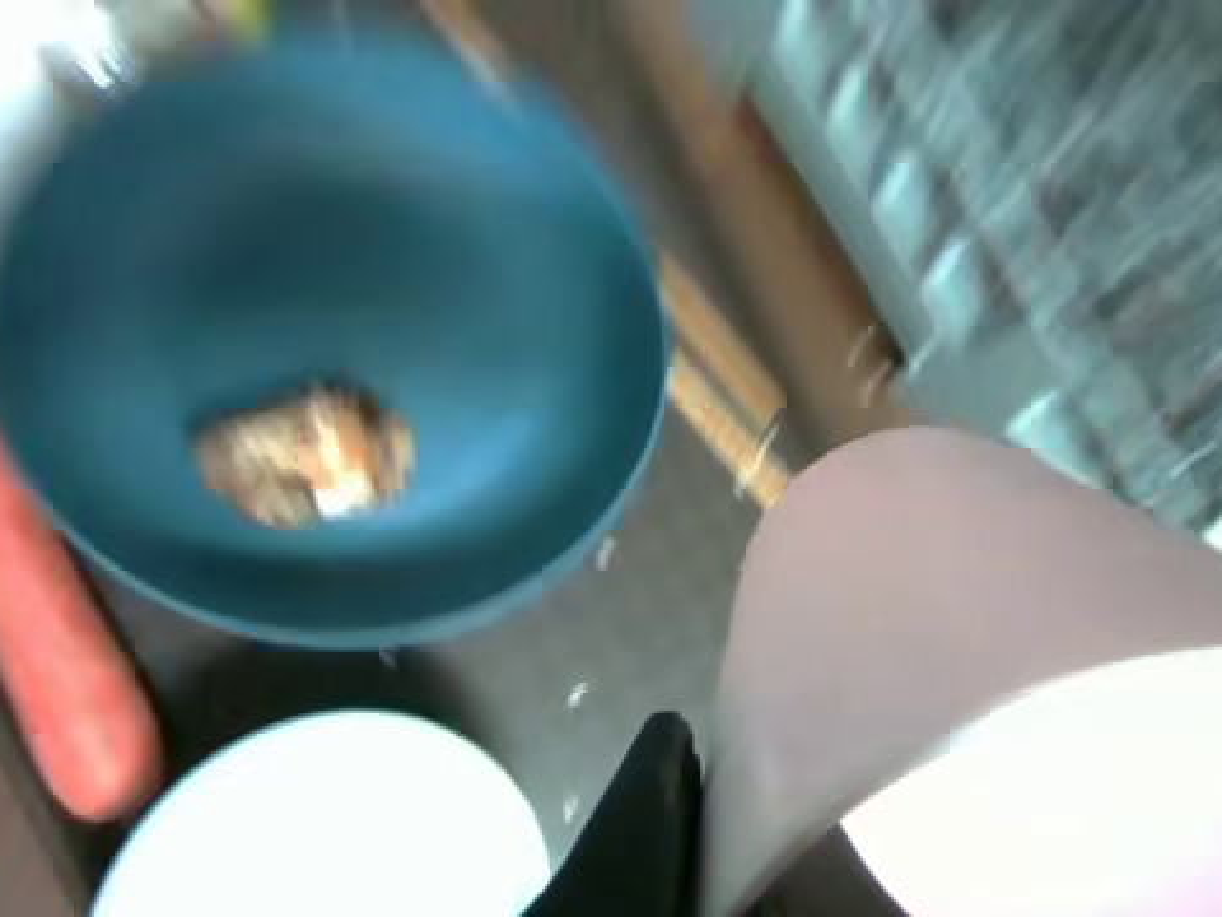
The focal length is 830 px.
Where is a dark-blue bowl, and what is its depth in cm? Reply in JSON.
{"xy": [327, 281], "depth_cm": 30.1}
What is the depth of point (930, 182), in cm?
32.8
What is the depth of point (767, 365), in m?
0.369
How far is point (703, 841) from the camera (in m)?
0.071
